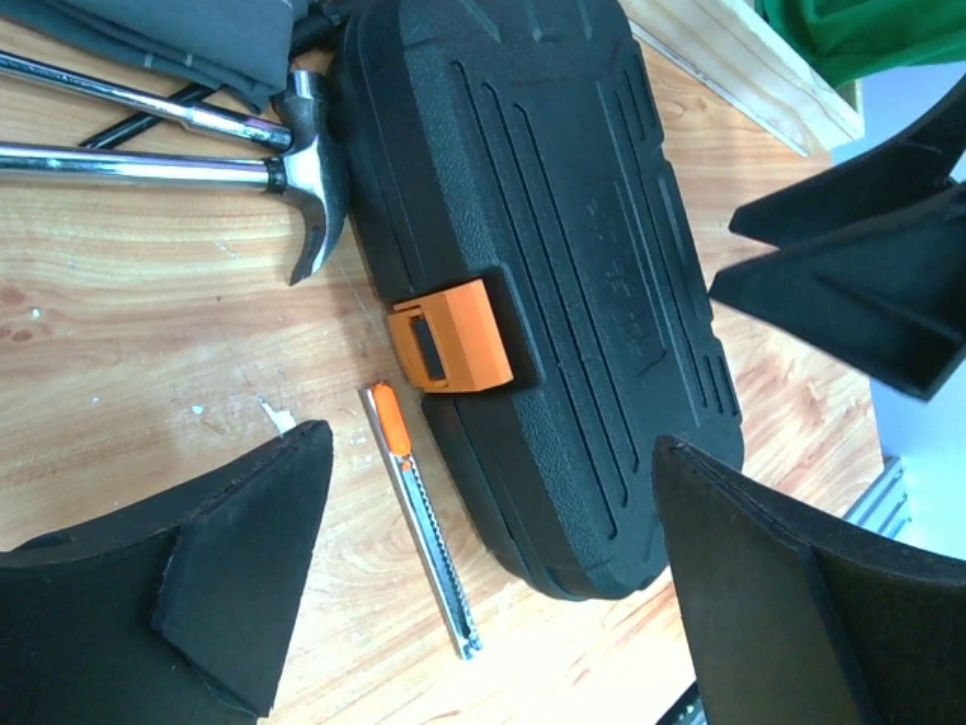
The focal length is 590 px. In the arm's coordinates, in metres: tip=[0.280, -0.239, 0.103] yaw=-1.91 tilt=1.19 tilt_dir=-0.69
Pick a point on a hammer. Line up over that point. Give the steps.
Hammer: at (307, 174)
Where the gripper would land: (328, 449)
Offset right in the image ~ -0.026 m
Offset up in the image ~ 0.094 m
Image right, in the arm's axes = (cos(yaw), sin(yaw)) = (cos(-1.91), sin(-1.91)) = (-0.333, -0.943)
Image up, in the arm's axes = (-sin(yaw), cos(yaw)) = (0.943, -0.333)
Move = offset right * image right + offset up * image up = -0.026 * (-0.333, -0.943) + 0.094 * (0.943, -0.333) = (0.097, -0.007) m
Target = tip + move = (0.280, -0.239) + (0.097, -0.007) = (0.377, -0.246) m
Distance to move = sqrt(0.097**2 + (-0.007)**2) = 0.097 m
Already lined up (within 0.02 m)? 0.097 >= 0.02, so no
